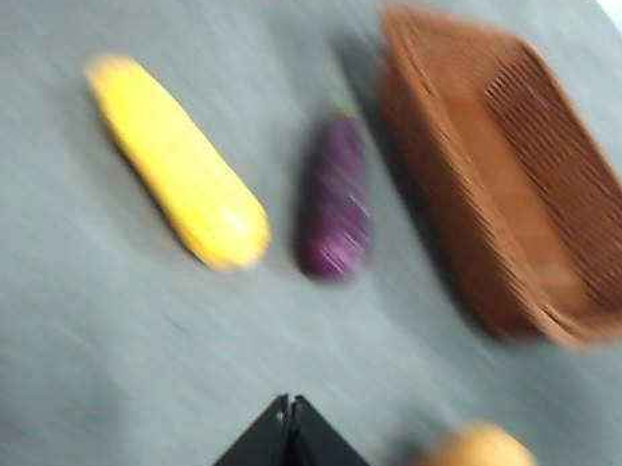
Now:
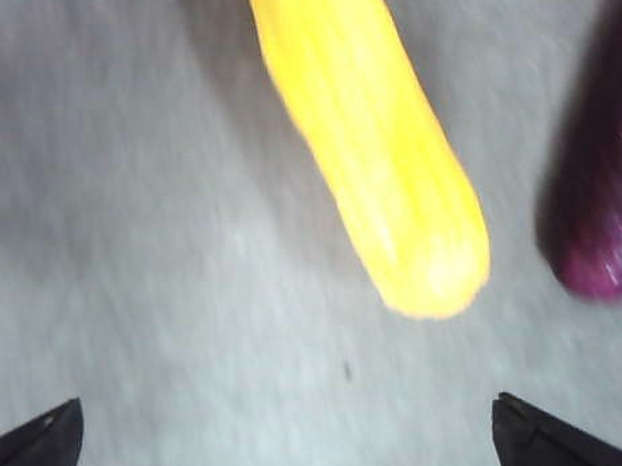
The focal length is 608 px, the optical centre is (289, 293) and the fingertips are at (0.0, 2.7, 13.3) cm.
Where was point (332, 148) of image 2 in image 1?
[159, 163]
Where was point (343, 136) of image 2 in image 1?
[165, 156]
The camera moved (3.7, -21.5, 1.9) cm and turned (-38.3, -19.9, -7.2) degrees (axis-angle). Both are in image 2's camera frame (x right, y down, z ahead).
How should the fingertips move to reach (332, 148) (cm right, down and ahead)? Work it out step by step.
Match in image 1: (159, 163)
Lens distortion: small
Corrected for the turn = (159, 163) rotated by (38.3, 19.9, 7.2) degrees = (433, -449)
Disparity in y = -449 - 148 = -597 px
Pixels from centre = -449 - 293 = -742 px
Depth = (focal length * move down - pixels from centre * move ahead) / disparity = (608 * (-21.5) - (-742) * 1.9) / (-597) = (-13072 - (-1409.8)) / (-597) = -11662.2 / (-597) = 19.5 cm
Right of the camera = (x - centre x) * depth / focal length = (332 - 289) * 19.5 / 608 = 1.4 cm
Down from the camera = (y - centre y) * depth / focal length = (148 - 293) * 19.5 / 608 = -4.7 cm
From the fingertips = (right, down, depth) - fingertips = (1.4, -4.7, 19.5) - (0.0, 2.7, 13.3) = (1.4, -7.4, 6.2) cm
Between the fingers? no
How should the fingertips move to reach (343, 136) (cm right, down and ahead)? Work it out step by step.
Match in image 1: (165, 156)
Lens distortion: small
Corrected for the turn = (165, 156) rotated by (38.3, 19.9, 7.2) degrees = (444, -467)
Disparity in y = -467 - 136 = -603 px
Pixels from centre = -467 - 293 = -760 px
Depth = (focal length * move down - pixels from centre * move ahead) / disparity = (608 * (-21.5) - (-760) * 1.9) / (-603) = (-13072 - (-1444)) / (-603) = -11628 / (-603) = 19.3 cm
Right of the camera = (x - centre x) * depth / focal length = (343 - 289) * 19.3 / 608 = 1.7 cm
Down from the camera = (y - centre y) * depth / focal length = (136 - 293) * 19.3 / 608 = -5.0 cm
From the fingertips = (right, down, depth) - fingertips = (1.7, -5.0, 19.3) - (0.0, 2.7, 13.3) = (1.7, -7.7, 6.0) cm
Between the fingers? no
